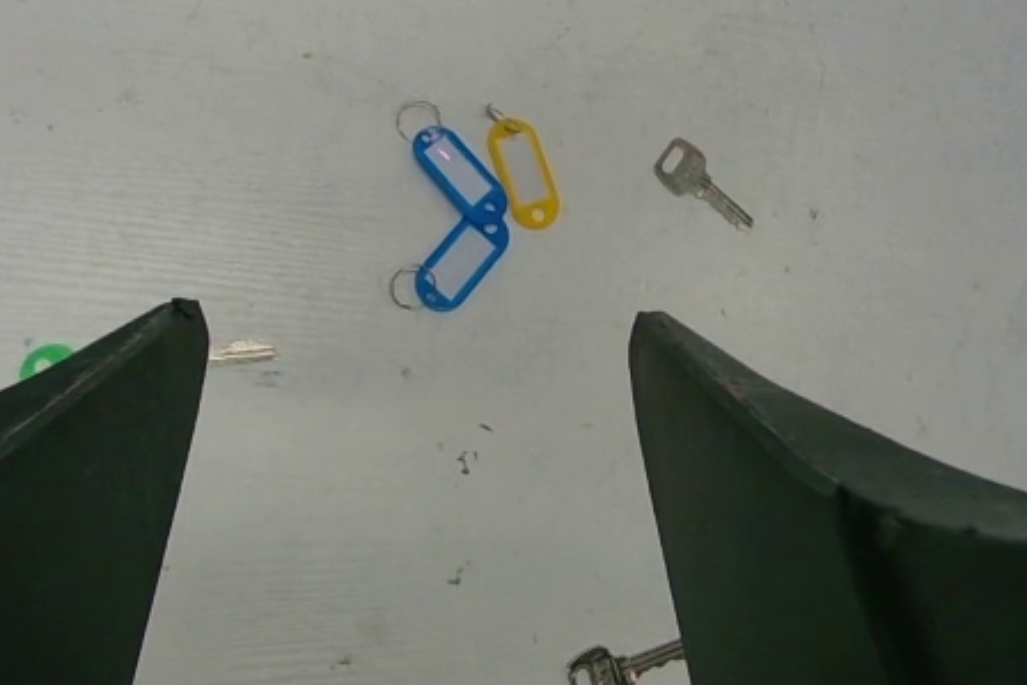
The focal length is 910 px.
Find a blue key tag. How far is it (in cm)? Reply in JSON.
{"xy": [464, 257], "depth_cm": 36.7}
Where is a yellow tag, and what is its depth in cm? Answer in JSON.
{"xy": [516, 150], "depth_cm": 38.2}
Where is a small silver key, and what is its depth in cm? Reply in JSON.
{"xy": [601, 676], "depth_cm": 34.9}
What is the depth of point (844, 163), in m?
0.424
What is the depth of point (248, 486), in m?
0.330
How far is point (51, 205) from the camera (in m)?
0.331
